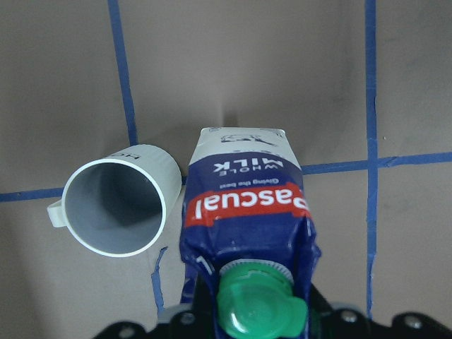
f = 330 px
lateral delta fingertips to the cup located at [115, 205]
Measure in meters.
left: 0.129 m
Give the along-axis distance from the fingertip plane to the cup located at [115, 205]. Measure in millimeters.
181 mm
